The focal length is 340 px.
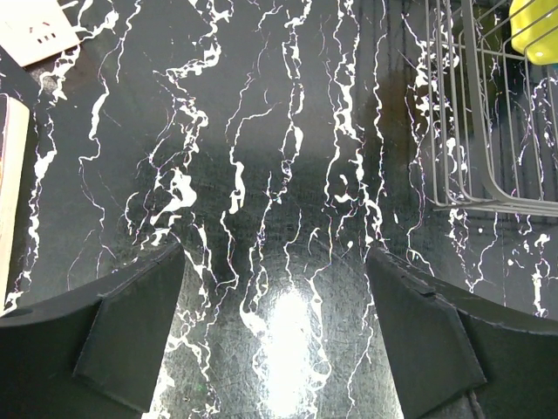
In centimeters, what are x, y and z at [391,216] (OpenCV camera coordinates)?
(11.8, 0.4, 35.9)

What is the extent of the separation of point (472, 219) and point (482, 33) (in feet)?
0.803

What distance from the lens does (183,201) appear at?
0.323 metres

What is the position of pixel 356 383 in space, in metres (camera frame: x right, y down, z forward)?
(0.072, 0.162, 0.321)

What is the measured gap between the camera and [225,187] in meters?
0.333

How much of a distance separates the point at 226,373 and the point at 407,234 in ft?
0.741

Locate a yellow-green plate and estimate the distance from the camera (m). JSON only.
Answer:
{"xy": [536, 30], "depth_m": 0.395}

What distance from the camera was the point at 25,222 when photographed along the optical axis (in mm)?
295

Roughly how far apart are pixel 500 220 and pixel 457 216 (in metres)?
0.055

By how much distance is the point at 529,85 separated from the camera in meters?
0.425

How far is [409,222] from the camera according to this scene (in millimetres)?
361

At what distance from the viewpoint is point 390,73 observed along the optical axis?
39.1 centimetres

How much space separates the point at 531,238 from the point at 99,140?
1.552 feet

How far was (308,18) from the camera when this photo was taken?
0.385 metres

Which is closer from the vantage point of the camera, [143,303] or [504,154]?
[143,303]

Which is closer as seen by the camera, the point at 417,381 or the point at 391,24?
the point at 417,381

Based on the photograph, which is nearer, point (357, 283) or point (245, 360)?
point (245, 360)

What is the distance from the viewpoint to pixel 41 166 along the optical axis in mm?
306
